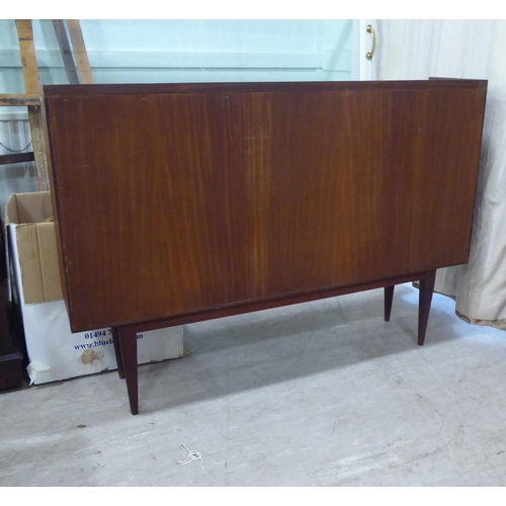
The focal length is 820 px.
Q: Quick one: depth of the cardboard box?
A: 2.32 m
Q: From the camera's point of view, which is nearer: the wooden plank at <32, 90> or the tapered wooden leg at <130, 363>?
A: the tapered wooden leg
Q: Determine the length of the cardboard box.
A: 0.54 m
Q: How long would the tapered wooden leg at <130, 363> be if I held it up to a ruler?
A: 0.24 m
